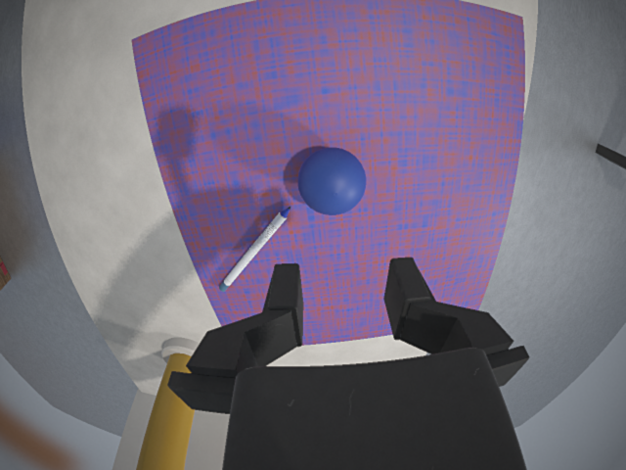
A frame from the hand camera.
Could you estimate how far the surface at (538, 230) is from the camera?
That's 1013 millimeters.
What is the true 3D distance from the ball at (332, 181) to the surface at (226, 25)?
Roughly 162 millimeters in a straight line.
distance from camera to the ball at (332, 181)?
Somewhere near 197 millimeters.
